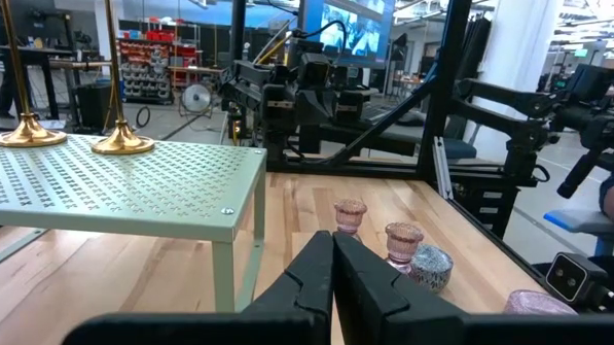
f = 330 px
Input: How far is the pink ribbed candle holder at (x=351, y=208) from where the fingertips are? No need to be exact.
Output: 27 centimeters
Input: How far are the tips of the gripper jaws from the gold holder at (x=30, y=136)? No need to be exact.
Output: 41 centimeters
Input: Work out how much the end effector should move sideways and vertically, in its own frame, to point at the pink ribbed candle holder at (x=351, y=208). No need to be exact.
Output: right by 4 centimeters, then down by 10 centimeters
